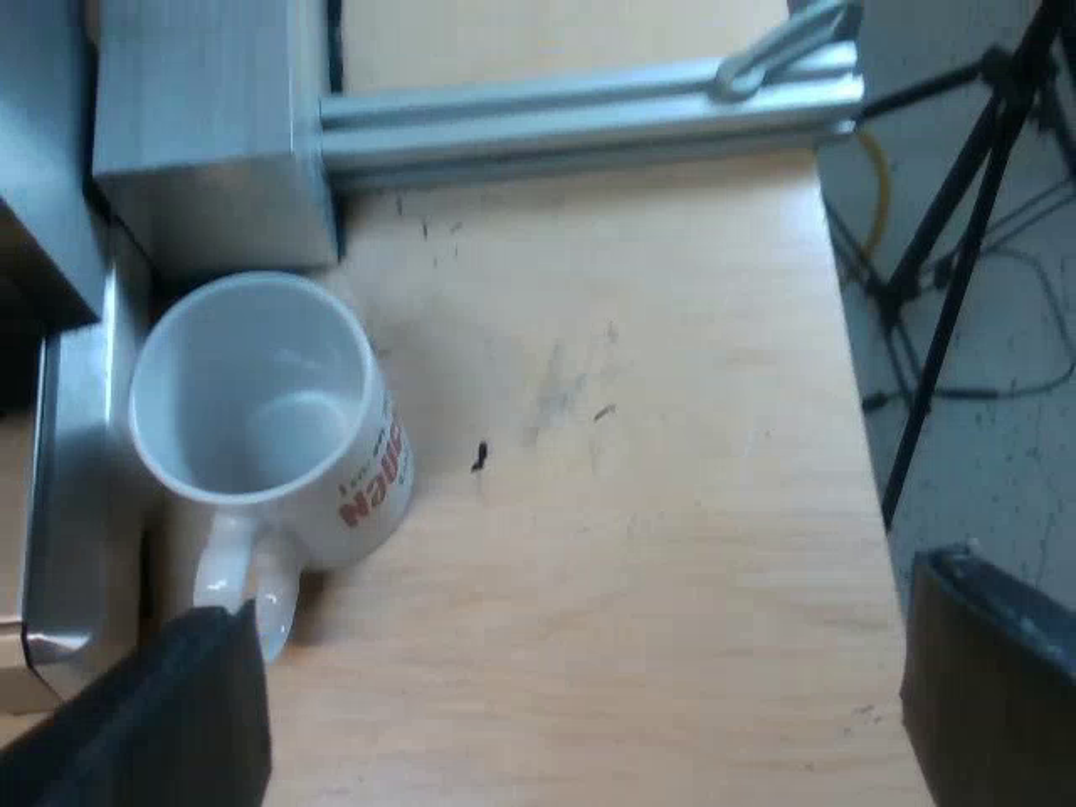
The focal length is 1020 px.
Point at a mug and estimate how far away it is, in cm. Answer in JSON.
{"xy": [261, 411], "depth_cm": 41.9}
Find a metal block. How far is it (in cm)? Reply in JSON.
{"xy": [210, 135], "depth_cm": 39.6}
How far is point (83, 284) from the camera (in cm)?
38.5
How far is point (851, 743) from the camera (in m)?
0.39
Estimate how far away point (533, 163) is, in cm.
47.1
